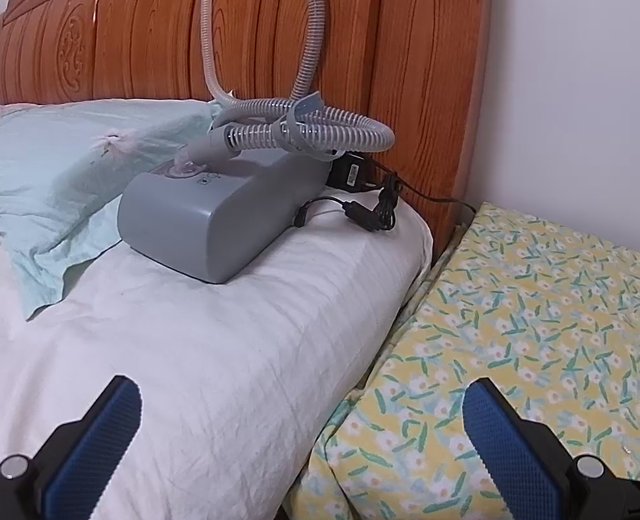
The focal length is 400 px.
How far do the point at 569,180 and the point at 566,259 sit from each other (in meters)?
0.16

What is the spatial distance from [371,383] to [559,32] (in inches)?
22.58

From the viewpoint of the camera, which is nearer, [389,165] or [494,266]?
[494,266]

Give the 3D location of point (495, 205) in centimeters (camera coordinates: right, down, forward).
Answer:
(29.2, -9.2, 61.6)

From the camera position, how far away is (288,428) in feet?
0.91

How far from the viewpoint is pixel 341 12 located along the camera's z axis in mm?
456

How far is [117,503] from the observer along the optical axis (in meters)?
0.19

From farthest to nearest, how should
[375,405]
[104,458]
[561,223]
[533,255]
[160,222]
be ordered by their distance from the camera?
[561,223] → [533,255] → [160,222] → [375,405] → [104,458]

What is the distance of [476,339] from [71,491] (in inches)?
15.08

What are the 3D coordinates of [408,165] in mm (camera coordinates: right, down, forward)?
(122, -130, 531)

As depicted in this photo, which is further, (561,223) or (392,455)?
(561,223)

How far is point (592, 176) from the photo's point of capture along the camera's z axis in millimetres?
537

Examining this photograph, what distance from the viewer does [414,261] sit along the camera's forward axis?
476mm

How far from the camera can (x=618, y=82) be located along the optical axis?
0.44 m

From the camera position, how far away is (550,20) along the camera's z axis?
1.491 ft

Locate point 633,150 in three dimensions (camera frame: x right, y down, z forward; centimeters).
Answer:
(50.4, -18.0, 47.8)

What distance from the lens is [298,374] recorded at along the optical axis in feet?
0.99

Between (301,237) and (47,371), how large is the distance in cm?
28.6

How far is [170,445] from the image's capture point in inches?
9.09

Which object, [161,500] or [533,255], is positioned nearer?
[161,500]

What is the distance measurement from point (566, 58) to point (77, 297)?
28.62 inches

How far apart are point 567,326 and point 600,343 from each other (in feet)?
0.16

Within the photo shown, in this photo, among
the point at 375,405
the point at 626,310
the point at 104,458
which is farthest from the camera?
the point at 626,310
